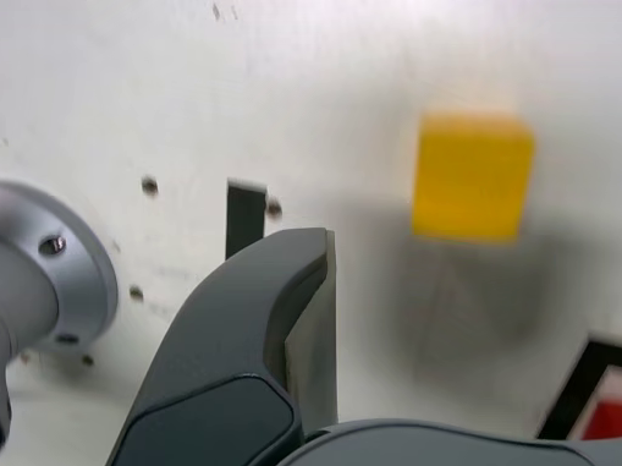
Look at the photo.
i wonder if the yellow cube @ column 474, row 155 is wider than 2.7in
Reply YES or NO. NO.
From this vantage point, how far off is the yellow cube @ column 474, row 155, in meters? Close to 0.166m.
